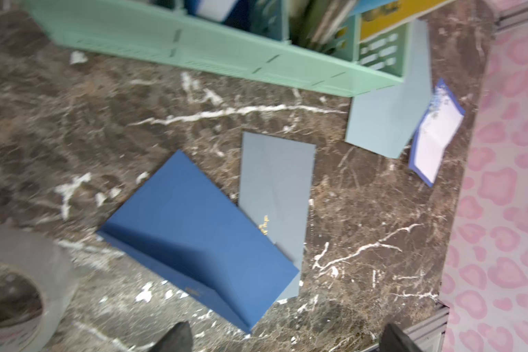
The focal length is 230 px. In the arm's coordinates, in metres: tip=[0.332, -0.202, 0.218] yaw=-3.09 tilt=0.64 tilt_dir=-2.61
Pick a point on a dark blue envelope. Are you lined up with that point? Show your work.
Dark blue envelope: at (180, 227)
Spot straight below the gripper: (187, 223)
Gap right in the image ~ -0.007 m
Gap up in the image ~ -0.004 m
Image right, in the arm's axes = (cos(yaw), sin(yaw)) = (cos(-3.09), sin(-3.09)) = (-0.999, -0.052)
Image up, in the arm's axes = (-sin(yaw), cos(yaw)) = (0.052, -0.999)
Move = gap right * image right + gap up * image up = -0.007 * (-0.999, -0.052) + (-0.004) * (0.052, -0.999) = (0.007, 0.004) m
Goal = tip + move = (0.332, -0.202) + (0.007, 0.004) = (0.339, -0.198) m
Distance to move = sqrt(0.007**2 + 0.004**2) = 0.008 m
Lined up (within 0.02 m)? 0.008 < 0.02, so yes
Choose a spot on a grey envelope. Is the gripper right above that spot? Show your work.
Grey envelope: at (276, 160)
Spot straight below the gripper: (187, 223)
Gap right in the image ~ 0.114 m
Gap up in the image ~ 0.064 m
Image right, in the arm's axes = (cos(yaw), sin(yaw)) = (cos(-3.09), sin(-3.09)) = (-0.999, -0.052)
Image up, in the arm's axes = (-sin(yaw), cos(yaw)) = (0.052, -0.999)
Move = gap right * image right + gap up * image up = 0.114 * (-0.999, -0.052) + 0.064 * (0.052, -0.999) = (-0.111, -0.070) m
Goal = tip + move = (0.332, -0.202) + (-0.111, -0.070) = (0.221, -0.272) m
Distance to move = sqrt((-0.111)**2 + (-0.070)**2) = 0.131 m
Lined up (within 0.02 m)? 0.131 >= 0.02, so no
